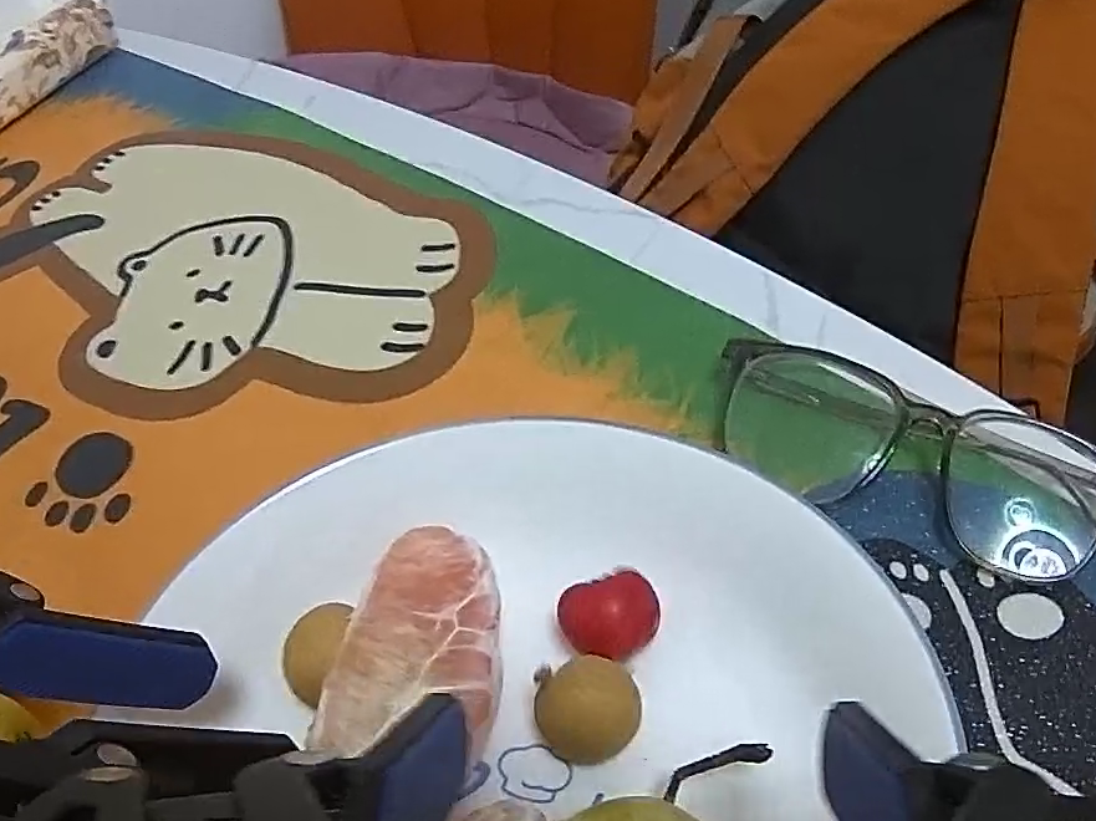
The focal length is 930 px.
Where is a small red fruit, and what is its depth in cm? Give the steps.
Pixel: (608, 617)
Endpoints: (564, 636), (658, 601)
Apparent span = sqrt((658 - 564)^2 + (636 - 601)^2) = 100 px
Real span: about 2.5 cm
Distance = focal length * real span / apparent span = 930 * 2.5 / 100 = 23.2 cm
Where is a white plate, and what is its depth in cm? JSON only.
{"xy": [781, 623], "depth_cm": 22.6}
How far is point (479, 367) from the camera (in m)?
0.329
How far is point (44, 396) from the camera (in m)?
0.333
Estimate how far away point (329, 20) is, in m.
0.959
